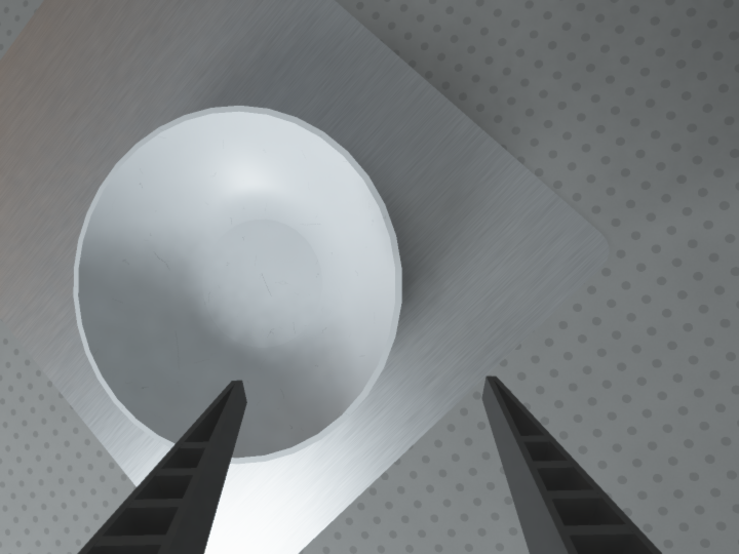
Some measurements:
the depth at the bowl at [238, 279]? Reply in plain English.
Roughly 236 mm.

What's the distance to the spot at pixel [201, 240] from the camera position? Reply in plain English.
240 mm, roughly.

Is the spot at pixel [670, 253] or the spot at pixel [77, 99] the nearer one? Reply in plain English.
That would be the spot at pixel [670, 253].

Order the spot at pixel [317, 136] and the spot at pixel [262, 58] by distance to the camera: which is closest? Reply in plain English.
The spot at pixel [317, 136], by the look of it.

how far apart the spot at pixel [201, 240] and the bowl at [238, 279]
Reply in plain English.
About 34 mm, straight-line.

